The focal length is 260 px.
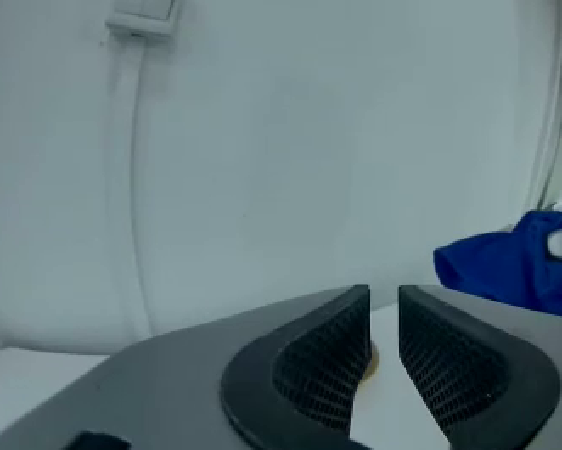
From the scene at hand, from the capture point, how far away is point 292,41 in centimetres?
35.1

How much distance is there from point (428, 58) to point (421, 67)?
34 mm

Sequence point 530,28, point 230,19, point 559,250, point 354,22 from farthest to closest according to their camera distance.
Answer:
point 530,28 > point 354,22 > point 230,19 > point 559,250

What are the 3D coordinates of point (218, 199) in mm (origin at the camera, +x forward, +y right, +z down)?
(426, -99, -38)

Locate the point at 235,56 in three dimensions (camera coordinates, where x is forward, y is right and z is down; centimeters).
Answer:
(33.8, -8.2, -23.6)

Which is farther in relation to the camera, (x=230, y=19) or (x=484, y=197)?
(x=484, y=197)

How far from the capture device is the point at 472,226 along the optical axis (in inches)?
34.02

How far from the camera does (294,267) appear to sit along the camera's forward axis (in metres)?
0.540

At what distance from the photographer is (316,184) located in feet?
1.582

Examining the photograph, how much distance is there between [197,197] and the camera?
0.412m

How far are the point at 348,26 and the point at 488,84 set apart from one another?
61.7 cm

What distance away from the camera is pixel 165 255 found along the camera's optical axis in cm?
42.8

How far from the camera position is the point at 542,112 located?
2.994 feet

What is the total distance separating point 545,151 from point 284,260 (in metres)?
1.810

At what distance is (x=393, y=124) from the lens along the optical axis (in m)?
0.492

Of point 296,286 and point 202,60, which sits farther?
point 296,286

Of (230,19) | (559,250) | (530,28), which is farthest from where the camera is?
(530,28)

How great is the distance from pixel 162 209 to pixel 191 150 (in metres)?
0.097

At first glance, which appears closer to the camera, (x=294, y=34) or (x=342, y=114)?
(x=294, y=34)

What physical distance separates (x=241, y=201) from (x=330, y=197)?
0.172 meters

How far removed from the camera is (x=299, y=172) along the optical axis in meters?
0.458

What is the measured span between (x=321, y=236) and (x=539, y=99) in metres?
1.515

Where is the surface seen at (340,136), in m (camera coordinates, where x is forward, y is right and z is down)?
(0.457, 0.106, -0.165)
